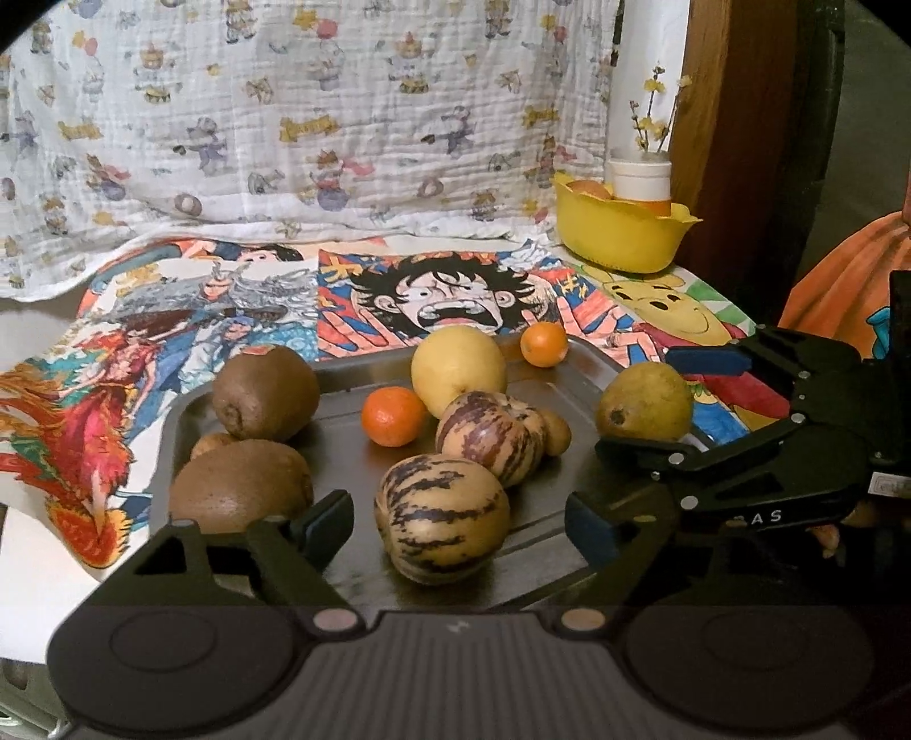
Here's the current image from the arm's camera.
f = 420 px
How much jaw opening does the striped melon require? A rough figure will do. 5 cm
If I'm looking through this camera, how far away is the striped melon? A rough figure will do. 14 cm
